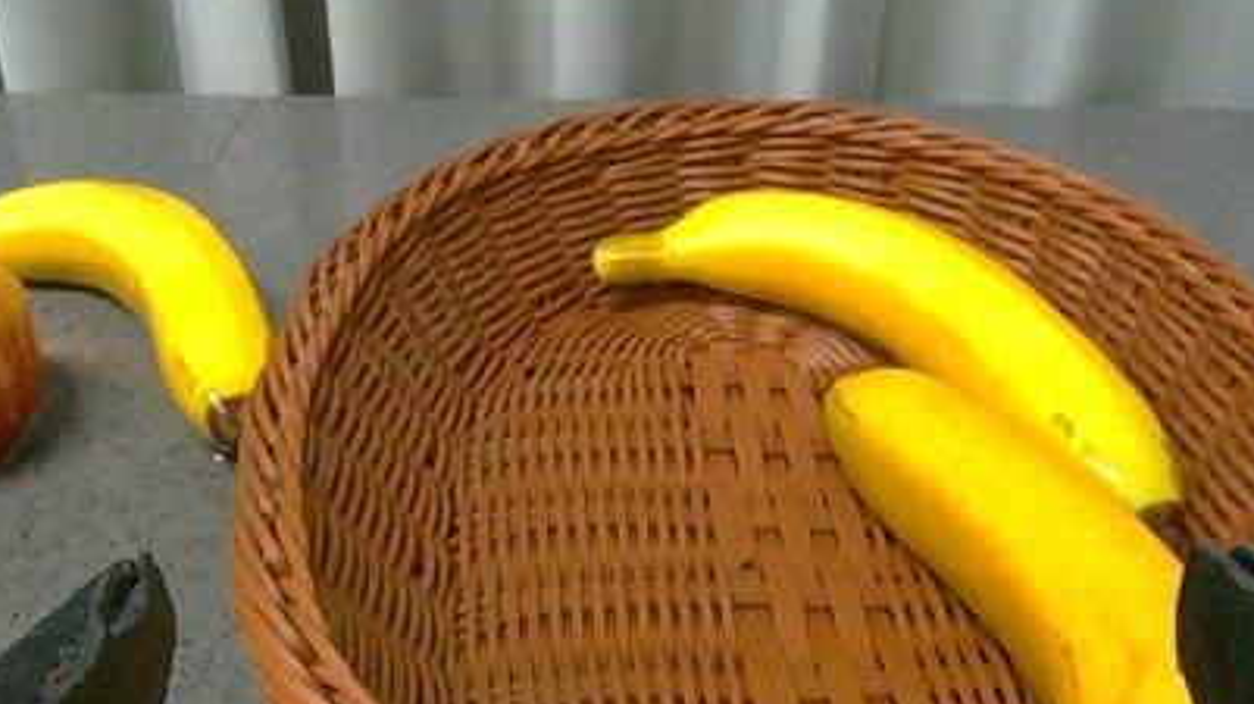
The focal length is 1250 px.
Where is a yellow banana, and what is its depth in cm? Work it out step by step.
Position in the image: (870, 270)
Edges: (684, 217), (1158, 419)
Apparent span = sqrt((1158 - 684)^2 + (419 - 217)^2) = 515 px
Actual span ≈ 15.9 cm
Depth = focal length * actual span / apparent span = 1250 * 15.9 / 515 = 38.6 cm
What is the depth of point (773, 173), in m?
0.432
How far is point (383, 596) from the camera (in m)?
0.282
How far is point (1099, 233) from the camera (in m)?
0.373
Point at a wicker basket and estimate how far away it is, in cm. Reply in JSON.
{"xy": [586, 633], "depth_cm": 29.8}
